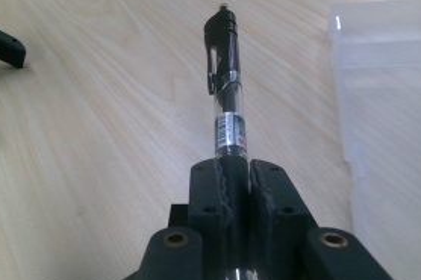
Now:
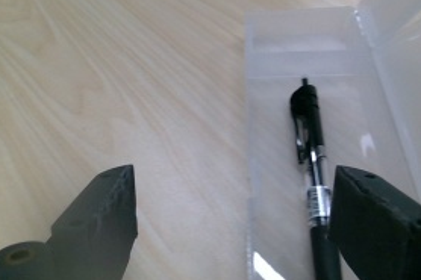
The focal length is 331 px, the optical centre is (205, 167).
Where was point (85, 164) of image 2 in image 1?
[185, 146]
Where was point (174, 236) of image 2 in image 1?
hidden
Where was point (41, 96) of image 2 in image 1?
[134, 84]
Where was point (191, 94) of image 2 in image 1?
[279, 83]
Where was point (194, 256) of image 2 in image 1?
hidden
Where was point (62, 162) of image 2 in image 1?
[163, 145]
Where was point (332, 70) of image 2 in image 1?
[420, 59]
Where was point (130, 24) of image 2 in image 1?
hidden
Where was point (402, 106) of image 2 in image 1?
out of view
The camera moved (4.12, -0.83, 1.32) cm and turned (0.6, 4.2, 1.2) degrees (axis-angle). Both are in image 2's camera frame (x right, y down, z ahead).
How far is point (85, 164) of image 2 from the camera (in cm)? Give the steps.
Same point in image 1: (185, 146)
Lens distortion: small
Without the rotation = (185, 146) rotated by (-0.6, -4.2, -1.2) degrees = (160, 150)
Shift in x = 160 - 85 = 75 px
Pixels from centre = 160 - 205 = -45 px
Depth = (focal length * move right - pixels from centre * move ahead) / shift = (331 * 4.12 - (-45) * 1.32) / 75 = (1363.72 - (-59.4)) / 75 = 1423.12 / 75 = 19.0 cm
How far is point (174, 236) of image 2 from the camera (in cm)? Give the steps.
Same point in image 1: hidden, so can't triangulate
Depth: about 16.1 cm
